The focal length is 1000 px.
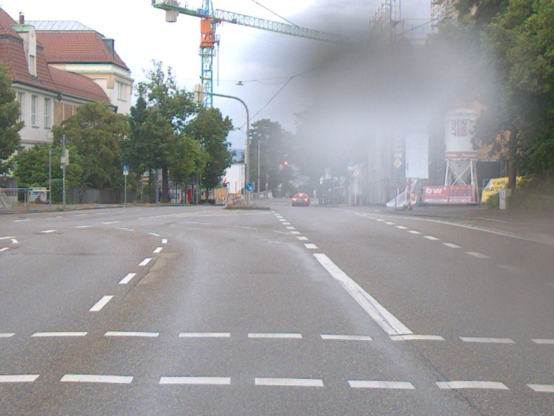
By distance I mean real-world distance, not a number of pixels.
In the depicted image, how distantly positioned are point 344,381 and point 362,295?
557 centimetres

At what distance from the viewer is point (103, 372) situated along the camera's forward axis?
25.6 feet

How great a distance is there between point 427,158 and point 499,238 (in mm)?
45709

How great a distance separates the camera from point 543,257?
2029 cm

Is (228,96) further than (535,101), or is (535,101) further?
(228,96)

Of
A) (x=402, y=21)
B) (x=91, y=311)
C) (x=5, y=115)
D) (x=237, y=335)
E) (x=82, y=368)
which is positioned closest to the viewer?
(x=82, y=368)

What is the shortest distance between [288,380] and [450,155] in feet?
213

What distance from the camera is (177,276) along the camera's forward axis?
15.4 meters

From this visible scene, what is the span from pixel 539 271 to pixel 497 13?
31.1 m

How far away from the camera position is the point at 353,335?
9.88m

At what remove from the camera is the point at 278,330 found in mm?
10144

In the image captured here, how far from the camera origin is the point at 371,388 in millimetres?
7389

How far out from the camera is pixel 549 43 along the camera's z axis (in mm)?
38337

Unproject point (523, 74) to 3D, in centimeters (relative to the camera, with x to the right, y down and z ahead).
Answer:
(941, -485, 3816)

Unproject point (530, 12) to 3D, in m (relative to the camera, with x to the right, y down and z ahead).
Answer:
(11.34, -8.34, 44.60)

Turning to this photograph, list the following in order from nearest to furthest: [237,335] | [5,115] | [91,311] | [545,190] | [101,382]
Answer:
[101,382] < [237,335] < [91,311] < [545,190] < [5,115]

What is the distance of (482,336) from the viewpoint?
9845mm

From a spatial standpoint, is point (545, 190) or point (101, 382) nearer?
point (101, 382)

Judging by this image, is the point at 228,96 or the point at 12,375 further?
the point at 228,96

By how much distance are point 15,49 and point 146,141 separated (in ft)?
42.0

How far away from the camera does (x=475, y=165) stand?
72.5 meters

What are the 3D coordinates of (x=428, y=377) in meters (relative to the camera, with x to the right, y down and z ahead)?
(1.18, 1.25, 7.84)

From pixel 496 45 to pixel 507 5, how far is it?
4539mm
